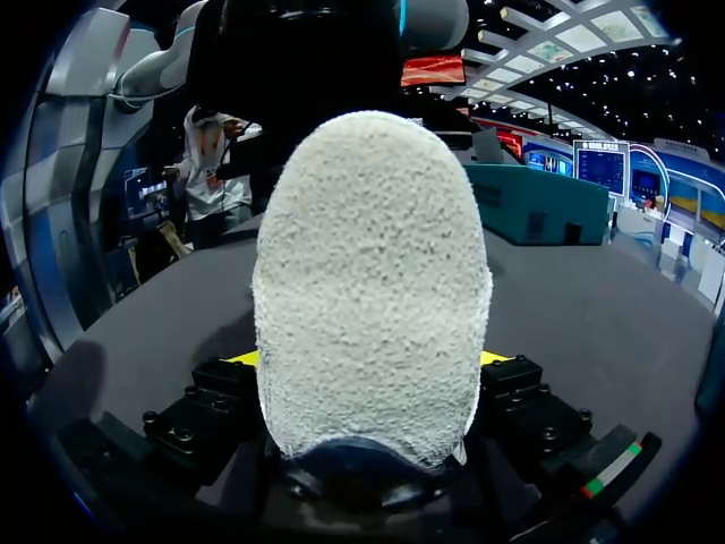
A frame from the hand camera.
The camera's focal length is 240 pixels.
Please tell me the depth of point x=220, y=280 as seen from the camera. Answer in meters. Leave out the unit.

0.270

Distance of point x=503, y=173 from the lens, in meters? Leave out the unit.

0.387

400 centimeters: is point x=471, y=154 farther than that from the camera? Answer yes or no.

No

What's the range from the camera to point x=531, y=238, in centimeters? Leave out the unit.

35.6

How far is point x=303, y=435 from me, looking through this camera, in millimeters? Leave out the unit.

50

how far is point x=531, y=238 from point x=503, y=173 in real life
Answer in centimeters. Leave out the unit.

13.6

